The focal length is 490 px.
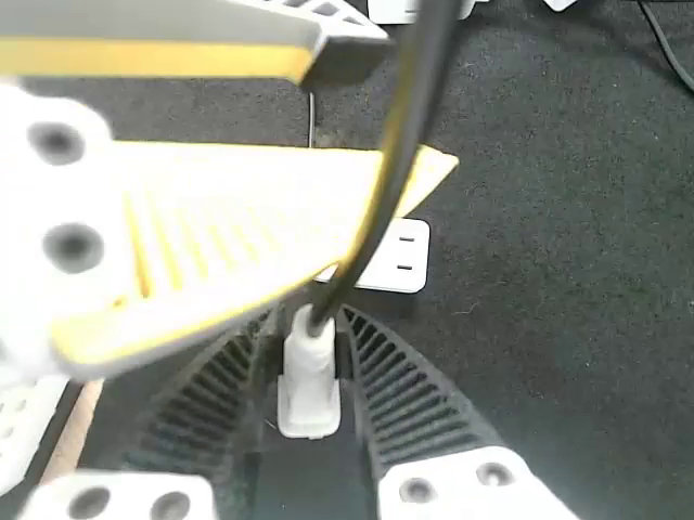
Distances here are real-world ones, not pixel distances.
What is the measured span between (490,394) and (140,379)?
149mm

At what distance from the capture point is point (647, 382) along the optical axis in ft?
0.698

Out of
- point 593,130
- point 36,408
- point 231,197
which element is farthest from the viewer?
point 593,130

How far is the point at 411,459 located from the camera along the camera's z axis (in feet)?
0.252

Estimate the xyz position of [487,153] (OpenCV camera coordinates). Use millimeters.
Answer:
(67, -46, 228)

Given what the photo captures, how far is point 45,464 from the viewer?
202 millimetres

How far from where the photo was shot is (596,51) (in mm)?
237

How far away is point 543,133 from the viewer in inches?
9.04

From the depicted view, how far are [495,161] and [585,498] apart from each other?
0.149 metres

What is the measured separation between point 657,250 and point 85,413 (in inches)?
10.17

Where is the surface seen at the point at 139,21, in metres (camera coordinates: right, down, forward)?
(-0.031, -0.035, 0.075)

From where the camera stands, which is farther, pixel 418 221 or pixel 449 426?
pixel 418 221

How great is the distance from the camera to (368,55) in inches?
3.68

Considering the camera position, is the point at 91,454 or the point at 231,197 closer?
the point at 231,197

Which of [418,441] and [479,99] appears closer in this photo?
[418,441]

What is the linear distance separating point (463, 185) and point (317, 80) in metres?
0.142

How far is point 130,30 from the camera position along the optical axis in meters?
0.076

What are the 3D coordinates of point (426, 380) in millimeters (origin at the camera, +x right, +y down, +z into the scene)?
(16, 24, 93)

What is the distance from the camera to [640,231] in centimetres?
22.3

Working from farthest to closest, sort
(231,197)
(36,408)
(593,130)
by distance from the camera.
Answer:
(593,130) > (36,408) > (231,197)

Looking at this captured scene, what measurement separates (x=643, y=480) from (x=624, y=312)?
7.0 centimetres

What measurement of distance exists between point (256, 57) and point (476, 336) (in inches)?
6.41

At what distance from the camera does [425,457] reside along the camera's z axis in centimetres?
7.7
